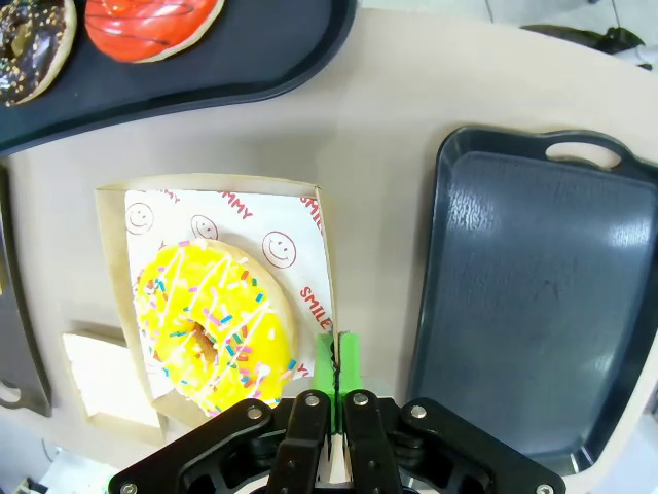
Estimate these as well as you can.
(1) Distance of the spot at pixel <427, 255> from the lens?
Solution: 12.1 inches
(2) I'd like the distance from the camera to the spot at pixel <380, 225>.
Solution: 12.4 inches
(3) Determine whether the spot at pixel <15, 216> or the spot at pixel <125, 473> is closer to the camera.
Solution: the spot at pixel <125, 473>
